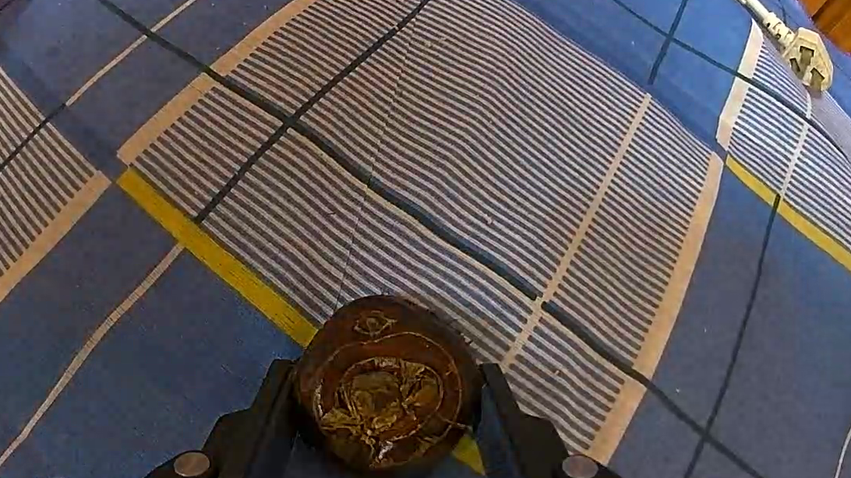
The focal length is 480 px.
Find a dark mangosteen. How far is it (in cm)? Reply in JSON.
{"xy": [387, 397], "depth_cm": 10.1}
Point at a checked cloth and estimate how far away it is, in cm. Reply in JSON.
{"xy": [473, 54], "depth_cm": 16.7}
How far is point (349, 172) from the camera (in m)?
0.145
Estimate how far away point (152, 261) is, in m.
0.128
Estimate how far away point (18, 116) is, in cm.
14.0
